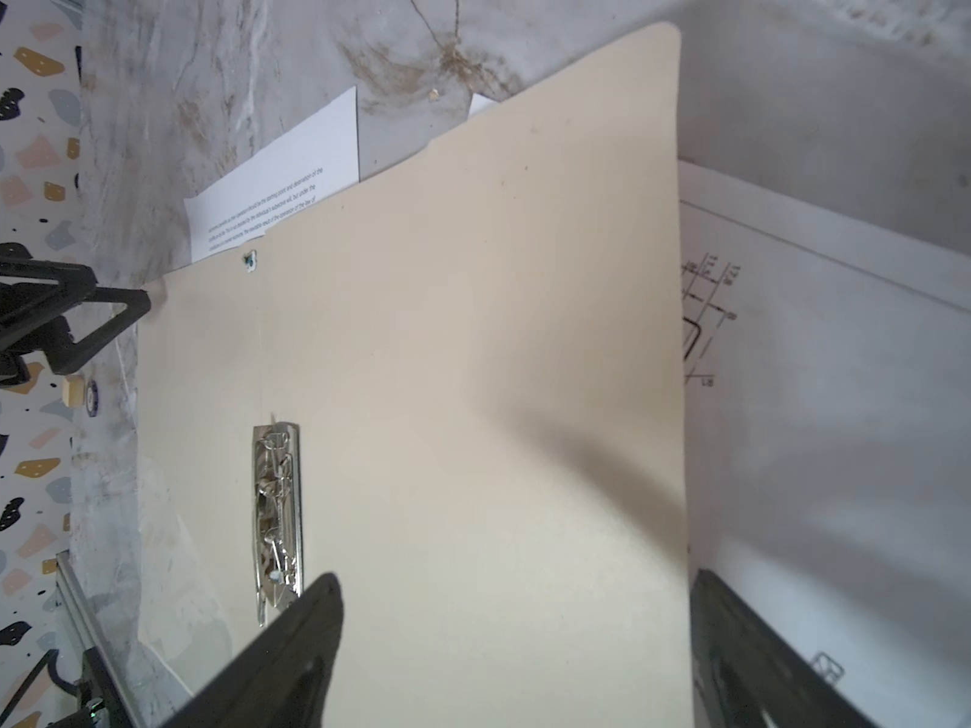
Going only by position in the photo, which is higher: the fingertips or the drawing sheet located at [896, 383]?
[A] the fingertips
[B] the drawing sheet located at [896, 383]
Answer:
[B] the drawing sheet located at [896, 383]
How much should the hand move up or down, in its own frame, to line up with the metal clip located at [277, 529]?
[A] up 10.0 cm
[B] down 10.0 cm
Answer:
[B] down 10.0 cm
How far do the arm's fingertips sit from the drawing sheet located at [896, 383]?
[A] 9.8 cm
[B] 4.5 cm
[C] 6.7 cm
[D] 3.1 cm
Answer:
[A] 9.8 cm
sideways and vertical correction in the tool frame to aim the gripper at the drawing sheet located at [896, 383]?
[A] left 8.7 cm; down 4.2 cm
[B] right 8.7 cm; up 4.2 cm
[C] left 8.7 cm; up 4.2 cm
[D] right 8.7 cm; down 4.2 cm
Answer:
[B] right 8.7 cm; up 4.2 cm
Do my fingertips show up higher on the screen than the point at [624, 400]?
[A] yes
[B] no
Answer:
[B] no
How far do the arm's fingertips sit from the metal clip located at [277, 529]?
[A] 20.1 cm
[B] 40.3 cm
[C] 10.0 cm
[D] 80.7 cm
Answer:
[A] 20.1 cm
